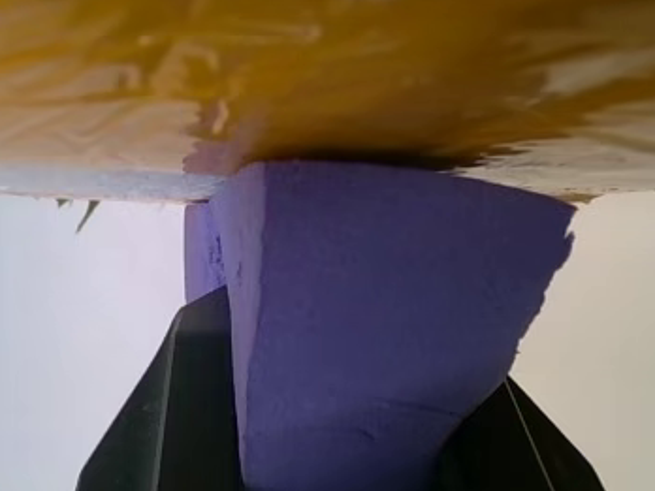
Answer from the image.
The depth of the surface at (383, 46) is 5.1 centimeters.
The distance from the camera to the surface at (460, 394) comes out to 6.7 centimeters.
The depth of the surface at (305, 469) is 6.5 centimeters.
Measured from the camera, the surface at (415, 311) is 6.2 centimeters away.
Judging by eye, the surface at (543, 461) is 7.0 centimeters from the camera.
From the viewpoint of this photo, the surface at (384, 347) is 6.3 centimeters away.
